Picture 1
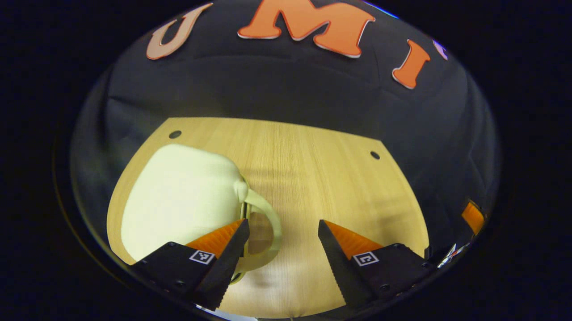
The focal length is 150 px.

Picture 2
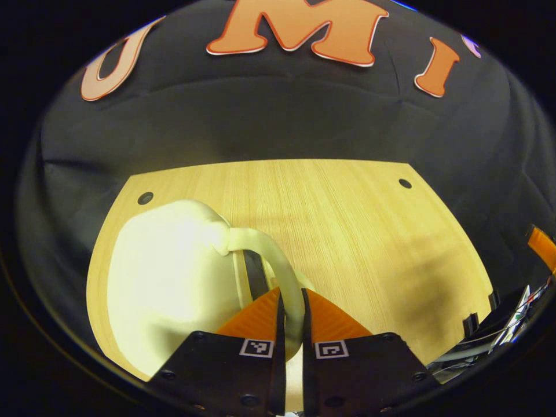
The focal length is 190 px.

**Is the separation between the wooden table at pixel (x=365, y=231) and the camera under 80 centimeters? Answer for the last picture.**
yes

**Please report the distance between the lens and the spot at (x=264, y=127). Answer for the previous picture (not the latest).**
58.6 centimeters, roughly.

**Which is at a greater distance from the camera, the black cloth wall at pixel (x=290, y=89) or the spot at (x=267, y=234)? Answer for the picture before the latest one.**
The black cloth wall at pixel (x=290, y=89) sits farther back.

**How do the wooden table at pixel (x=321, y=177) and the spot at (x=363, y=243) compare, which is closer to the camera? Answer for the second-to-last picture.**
The spot at (x=363, y=243) is closer to the camera.

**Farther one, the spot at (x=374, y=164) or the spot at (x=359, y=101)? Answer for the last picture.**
The spot at (x=374, y=164) is more distant.

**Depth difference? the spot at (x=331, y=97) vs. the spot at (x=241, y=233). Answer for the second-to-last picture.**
By about 32.0 centimeters.

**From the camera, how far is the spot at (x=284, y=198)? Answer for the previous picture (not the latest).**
37.1 centimeters.

